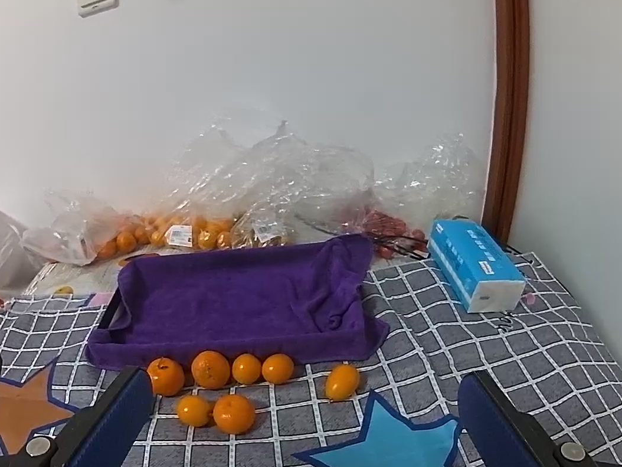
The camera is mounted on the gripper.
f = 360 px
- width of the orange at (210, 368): 0.04m
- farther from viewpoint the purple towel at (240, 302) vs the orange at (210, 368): the purple towel
